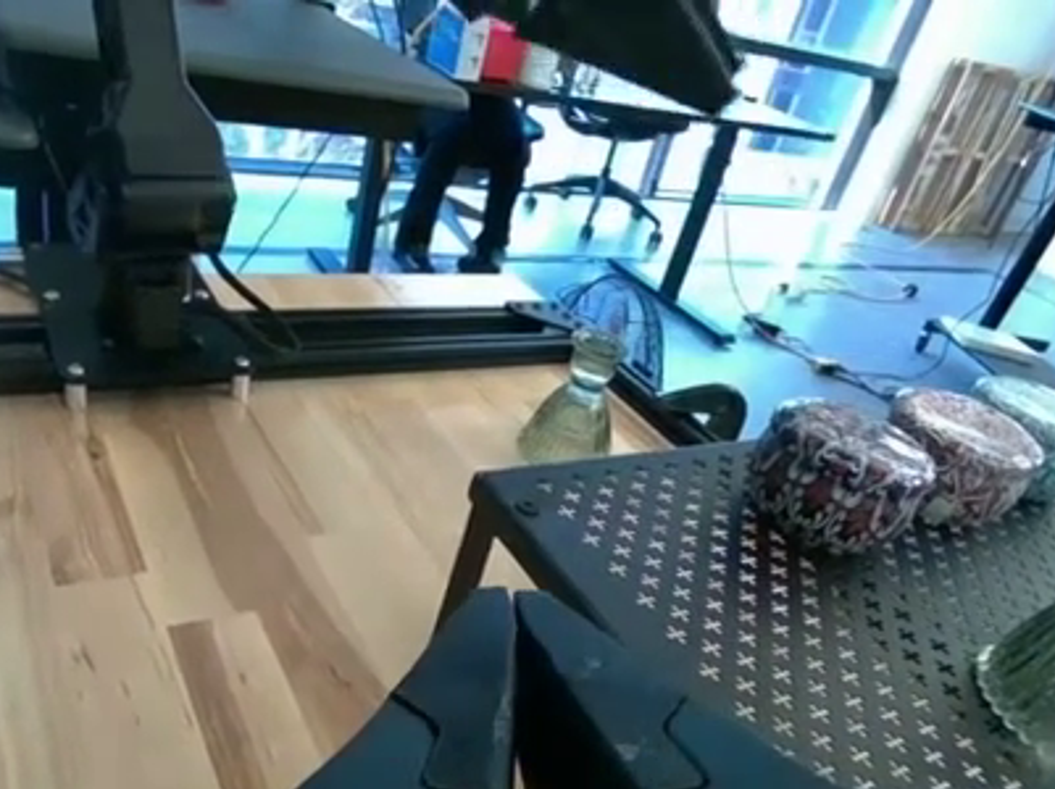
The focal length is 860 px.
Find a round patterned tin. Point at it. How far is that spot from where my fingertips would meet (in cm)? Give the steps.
Where the fingertips would meet: at (528, 622), depth ~ 10.9 cm
Round patterned tin: at (843, 474), depth ~ 30.2 cm
Forward = object depth - fingertip depth = 30.2 - 10.9 = 19.3 cm
Right of the fingertips ~ 13.1 cm
Down from the fingertips ~ -1.9 cm
Straight-line distance = sqrt(forward**2 + right**2 + down**2) = sqrt(19.3**2 + 13.1**2 + (-1.9)**2) = 23.4 cm
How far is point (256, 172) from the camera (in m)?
3.344
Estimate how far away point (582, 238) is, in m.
3.748
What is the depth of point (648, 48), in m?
0.284
